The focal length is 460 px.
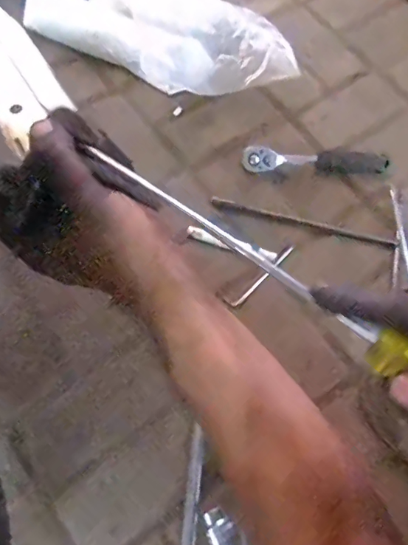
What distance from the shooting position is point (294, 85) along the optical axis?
812 millimetres

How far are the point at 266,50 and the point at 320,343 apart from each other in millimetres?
517

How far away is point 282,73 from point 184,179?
26.4 cm

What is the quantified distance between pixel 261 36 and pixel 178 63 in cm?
16.2

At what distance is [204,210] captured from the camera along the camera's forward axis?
748 millimetres

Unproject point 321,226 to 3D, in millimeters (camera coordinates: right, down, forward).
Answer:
(188, -74, 732)

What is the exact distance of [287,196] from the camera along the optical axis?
74.8 cm

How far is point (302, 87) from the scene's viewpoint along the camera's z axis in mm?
815

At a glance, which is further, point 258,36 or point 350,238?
point 258,36

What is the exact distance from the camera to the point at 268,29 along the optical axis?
32.01 inches

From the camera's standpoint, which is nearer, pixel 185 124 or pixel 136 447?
pixel 136 447

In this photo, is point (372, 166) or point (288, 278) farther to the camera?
point (372, 166)

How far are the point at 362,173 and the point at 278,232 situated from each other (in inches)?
7.18

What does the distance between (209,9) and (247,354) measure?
2.432 feet

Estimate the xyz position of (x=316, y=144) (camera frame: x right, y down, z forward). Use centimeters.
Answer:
(20.1, -22.8, 81.2)

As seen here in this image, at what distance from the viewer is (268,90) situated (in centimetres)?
80.9

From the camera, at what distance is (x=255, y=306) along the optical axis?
2.200ft

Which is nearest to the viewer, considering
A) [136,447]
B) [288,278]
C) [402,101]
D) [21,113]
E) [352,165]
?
[288,278]

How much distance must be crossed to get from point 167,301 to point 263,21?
0.731 m

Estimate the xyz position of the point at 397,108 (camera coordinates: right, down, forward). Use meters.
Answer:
(0.356, -0.303, 0.843)

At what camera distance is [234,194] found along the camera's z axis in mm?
752

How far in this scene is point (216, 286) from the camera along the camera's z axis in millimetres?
690

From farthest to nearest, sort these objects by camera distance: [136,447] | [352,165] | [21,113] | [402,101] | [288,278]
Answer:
[402,101], [352,165], [21,113], [136,447], [288,278]
